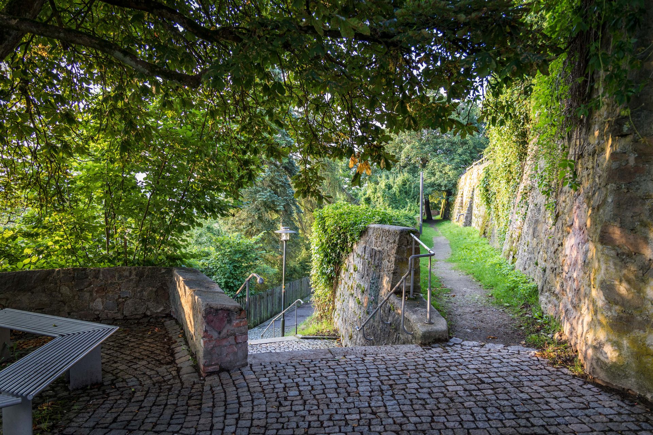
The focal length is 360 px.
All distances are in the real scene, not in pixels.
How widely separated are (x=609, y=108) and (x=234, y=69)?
324 cm

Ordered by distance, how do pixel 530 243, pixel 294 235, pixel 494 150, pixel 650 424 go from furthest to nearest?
pixel 294 235 > pixel 494 150 > pixel 530 243 > pixel 650 424

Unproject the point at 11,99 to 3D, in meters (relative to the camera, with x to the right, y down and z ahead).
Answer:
(-3.89, -1.46, 4.47)

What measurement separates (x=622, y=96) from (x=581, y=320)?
2130mm

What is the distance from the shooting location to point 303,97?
4.41m

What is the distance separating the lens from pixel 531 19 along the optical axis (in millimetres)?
5980

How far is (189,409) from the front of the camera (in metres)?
2.89

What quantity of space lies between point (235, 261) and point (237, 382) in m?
9.85

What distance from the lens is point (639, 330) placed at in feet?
9.63

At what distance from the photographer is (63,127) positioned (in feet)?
13.4

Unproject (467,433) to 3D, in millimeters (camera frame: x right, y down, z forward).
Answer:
(979, 1507, 2518)

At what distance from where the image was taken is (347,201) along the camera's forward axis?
1566cm

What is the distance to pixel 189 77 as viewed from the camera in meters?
3.22

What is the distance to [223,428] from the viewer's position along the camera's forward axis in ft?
8.54

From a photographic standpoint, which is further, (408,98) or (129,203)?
(129,203)

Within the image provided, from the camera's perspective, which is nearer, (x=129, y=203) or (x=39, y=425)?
(x=39, y=425)

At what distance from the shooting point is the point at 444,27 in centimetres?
280

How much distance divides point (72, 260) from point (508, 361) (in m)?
6.27

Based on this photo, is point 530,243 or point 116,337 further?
point 530,243

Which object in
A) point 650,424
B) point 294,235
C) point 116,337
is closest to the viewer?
point 650,424

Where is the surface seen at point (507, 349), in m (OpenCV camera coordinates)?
(2.09, 1.52, 4.16)

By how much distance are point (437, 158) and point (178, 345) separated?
888 inches

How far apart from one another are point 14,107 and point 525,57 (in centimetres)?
638
